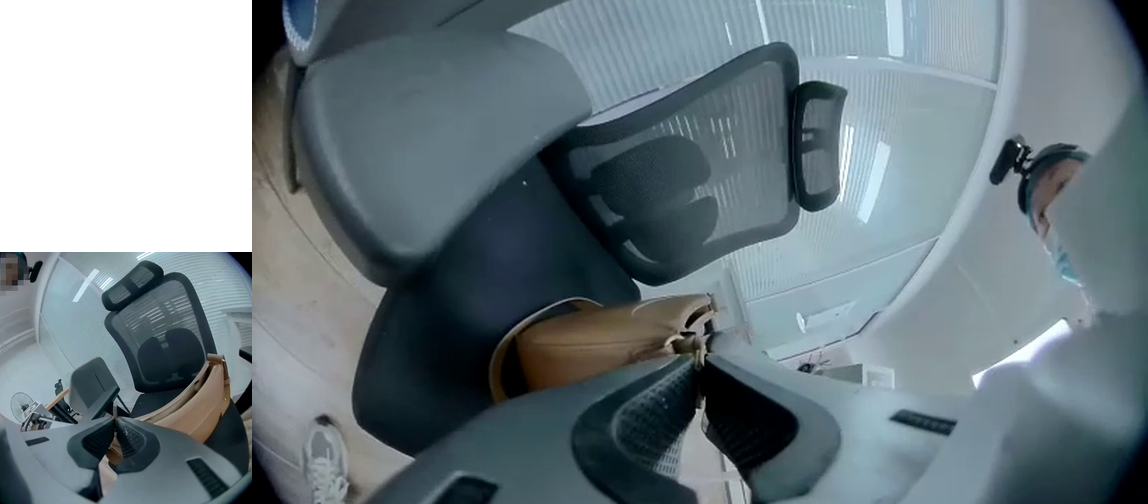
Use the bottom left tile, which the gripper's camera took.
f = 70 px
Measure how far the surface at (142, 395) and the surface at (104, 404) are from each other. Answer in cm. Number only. 28.6
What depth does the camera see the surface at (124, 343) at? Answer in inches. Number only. 16.0
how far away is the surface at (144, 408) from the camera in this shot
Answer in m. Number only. 0.380
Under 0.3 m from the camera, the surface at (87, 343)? No.
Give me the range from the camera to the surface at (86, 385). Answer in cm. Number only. 41.0
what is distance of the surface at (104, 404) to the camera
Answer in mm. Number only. 276
